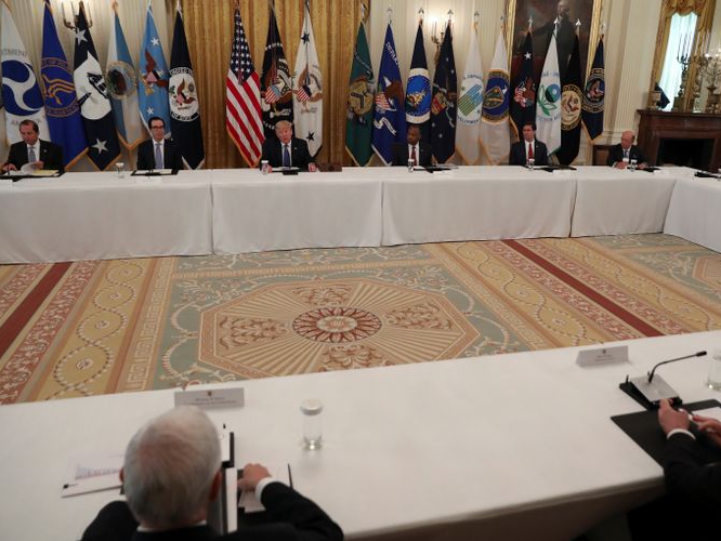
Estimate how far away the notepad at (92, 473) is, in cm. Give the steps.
Endpoints: (61, 490), (119, 479)
Real span ≈ 15.8 cm
Apparent span = √((119 - 61)² + (490 - 479)²) = 59 px
Focal length ≈ 590 px
Distance = focal length · real span / apparent span = 590 · 15.8 / 59 = 158.0 cm
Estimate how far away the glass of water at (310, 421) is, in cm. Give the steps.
Endpoints: (311, 399), (311, 450)
Real span ≈ 14.9 cm
Apparent span = 450 - 399 = 51 px
Distance = focal length · real span / apparent span = 590 · 14.9 / 51 = 172.4 cm
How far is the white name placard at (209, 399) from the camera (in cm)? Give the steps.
Endpoints: (173, 400), (244, 397)
Real span ≈ 22.9 cm
Apparent span = √((244 - 173)² + (400 - 397)²) = 71 px
Distance = focal length · real span / apparent span = 590 · 22.9 / 71 = 190.3 cm
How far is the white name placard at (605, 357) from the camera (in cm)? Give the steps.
Endpoints: (576, 359), (628, 353)
Real span ≈ 20.9 cm
Apparent span = √((628 - 576)² + (359 - 353)²) = 52 px
Distance = focal length · real span / apparent span = 590 · 20.9 / 52 = 237.1 cm
